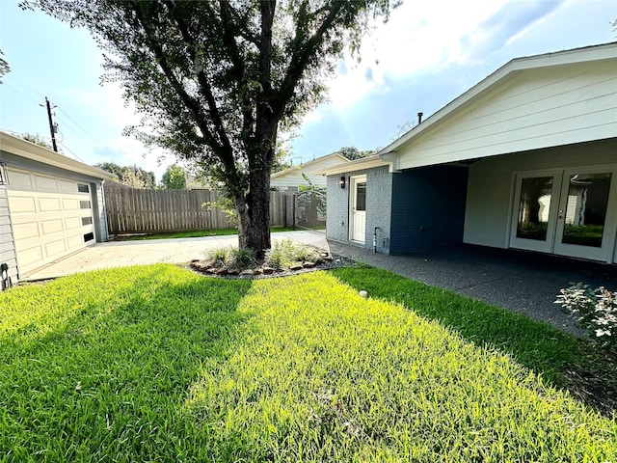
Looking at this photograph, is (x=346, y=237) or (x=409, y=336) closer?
(x=409, y=336)

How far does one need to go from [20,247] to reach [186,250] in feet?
11.1

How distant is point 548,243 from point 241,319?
7.90 metres

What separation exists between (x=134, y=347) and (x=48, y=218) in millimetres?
5823

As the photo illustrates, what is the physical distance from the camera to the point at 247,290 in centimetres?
448

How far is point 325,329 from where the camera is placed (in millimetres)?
3086

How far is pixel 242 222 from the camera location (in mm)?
6305

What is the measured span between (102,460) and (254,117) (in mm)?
6090

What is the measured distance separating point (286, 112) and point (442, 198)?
16.6 ft

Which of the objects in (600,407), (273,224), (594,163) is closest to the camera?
(600,407)

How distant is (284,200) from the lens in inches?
550

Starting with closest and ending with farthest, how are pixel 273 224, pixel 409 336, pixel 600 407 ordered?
1. pixel 600 407
2. pixel 409 336
3. pixel 273 224

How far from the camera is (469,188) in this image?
331 inches

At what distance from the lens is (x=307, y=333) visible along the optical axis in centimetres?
300

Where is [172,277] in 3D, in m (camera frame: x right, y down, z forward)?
(-2.65, 0.89, 5.08)

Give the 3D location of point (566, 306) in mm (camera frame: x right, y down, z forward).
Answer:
(2508, 727, 2545)

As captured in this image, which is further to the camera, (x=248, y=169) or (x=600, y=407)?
(x=248, y=169)

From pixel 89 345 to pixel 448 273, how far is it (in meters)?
5.91

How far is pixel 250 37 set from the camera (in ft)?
18.6

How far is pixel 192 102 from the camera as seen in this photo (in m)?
5.28

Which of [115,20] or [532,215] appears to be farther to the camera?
[532,215]

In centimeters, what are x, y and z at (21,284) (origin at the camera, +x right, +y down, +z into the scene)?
(-532, 97, 485)

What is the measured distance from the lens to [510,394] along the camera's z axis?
207 cm
